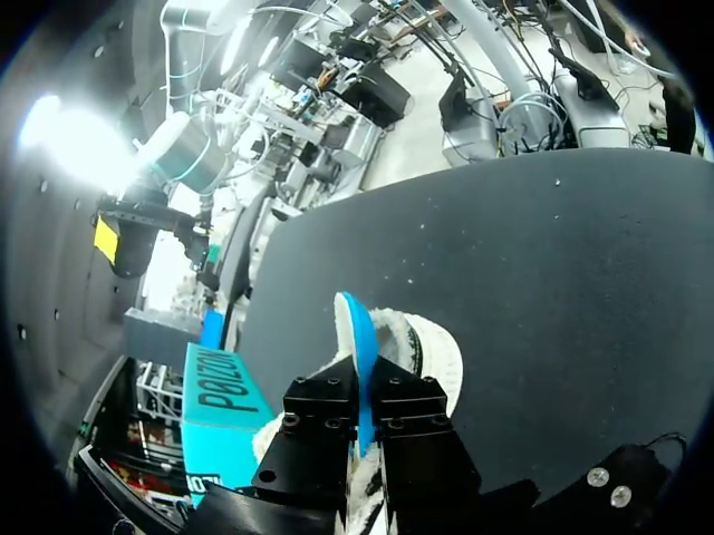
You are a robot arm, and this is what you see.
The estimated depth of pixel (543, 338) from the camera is 11 centimeters.
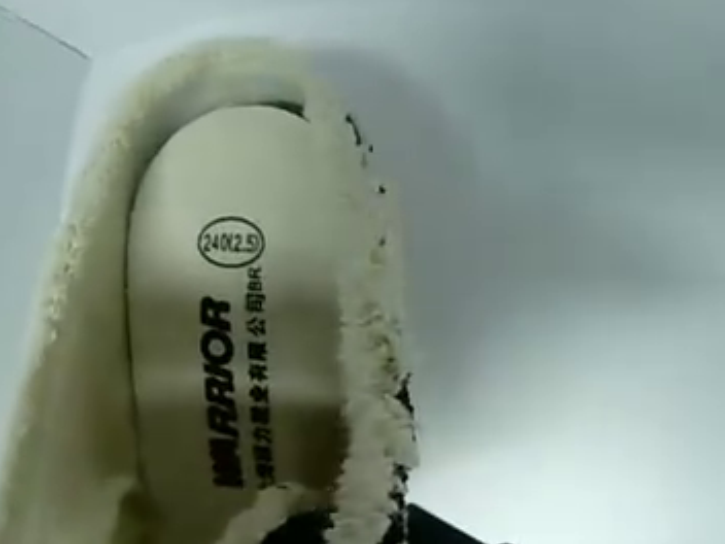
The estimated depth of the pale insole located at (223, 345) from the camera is 10 centimeters.
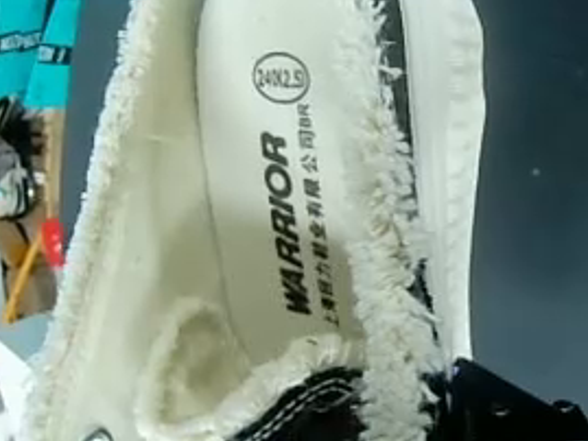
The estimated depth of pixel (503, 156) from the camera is 29 centimeters.
